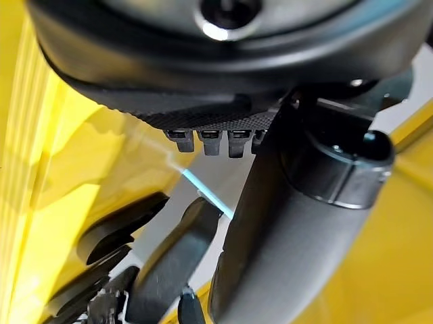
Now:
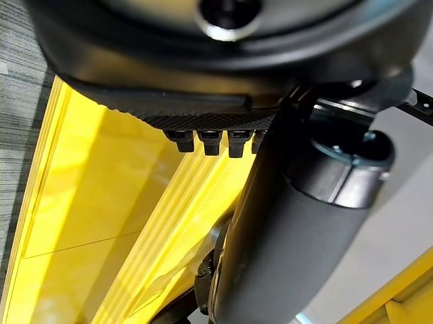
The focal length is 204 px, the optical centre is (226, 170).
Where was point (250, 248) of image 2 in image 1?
on the gripper
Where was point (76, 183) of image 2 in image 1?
out of view
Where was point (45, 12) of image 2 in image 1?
on the gripper
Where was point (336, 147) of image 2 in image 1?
on the gripper
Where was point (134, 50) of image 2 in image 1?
on the gripper
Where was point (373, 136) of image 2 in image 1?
on the gripper
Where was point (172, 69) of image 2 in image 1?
on the gripper
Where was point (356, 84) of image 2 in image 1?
on the gripper
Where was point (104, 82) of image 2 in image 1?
on the gripper
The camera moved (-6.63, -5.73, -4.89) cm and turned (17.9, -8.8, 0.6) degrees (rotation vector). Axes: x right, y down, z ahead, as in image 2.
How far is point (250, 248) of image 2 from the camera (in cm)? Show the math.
Same point in image 1: it moves with the camera, so can't triangulate
Depth by eye: about 6.6 cm
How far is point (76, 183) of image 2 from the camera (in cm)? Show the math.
Same point in image 1: out of view, so can't triangulate
Depth by eye: about 52.3 cm
